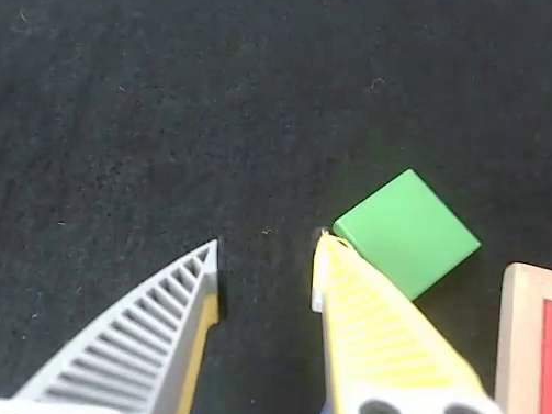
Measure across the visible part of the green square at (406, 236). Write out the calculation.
Real size ≈ 3.4 cm
Endpoints: (369, 196), (443, 276)
Apparent size = √((443 − 369)² + (276 − 196)²) = 109 px
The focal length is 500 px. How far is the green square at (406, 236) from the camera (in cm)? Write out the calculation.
Distance from the camera = focal length × real size / apparent size = 500 × 3.4 / 109 = 15.6 cm
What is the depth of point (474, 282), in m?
0.165
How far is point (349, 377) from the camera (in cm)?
8.3
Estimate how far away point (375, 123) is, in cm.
18.9
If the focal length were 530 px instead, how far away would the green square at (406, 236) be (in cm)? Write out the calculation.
Distance from the camera = focal length × real size / apparent size = 530 × 3.4 / 109 = 16.5 cm
